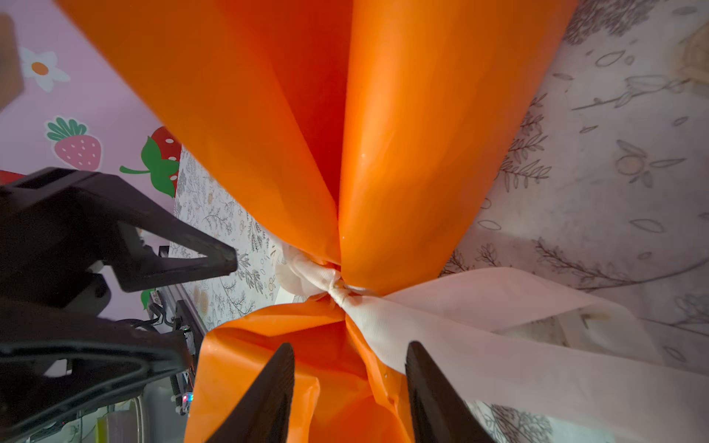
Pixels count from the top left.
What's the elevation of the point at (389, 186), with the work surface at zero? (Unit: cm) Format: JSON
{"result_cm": 7.0}
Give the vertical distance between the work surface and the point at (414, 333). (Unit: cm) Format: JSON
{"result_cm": 4.7}
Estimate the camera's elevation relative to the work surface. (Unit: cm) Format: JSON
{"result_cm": 15.1}
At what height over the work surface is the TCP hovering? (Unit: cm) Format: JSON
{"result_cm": 8.0}
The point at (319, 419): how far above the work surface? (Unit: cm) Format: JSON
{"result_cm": 6.7}
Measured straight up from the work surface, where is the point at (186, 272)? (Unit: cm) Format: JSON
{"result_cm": 10.7}
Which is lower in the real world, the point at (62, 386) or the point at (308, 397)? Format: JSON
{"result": "point at (308, 397)"}
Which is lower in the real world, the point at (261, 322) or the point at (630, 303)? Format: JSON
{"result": "point at (630, 303)"}
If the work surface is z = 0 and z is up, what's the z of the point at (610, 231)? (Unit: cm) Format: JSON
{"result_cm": 0.0}
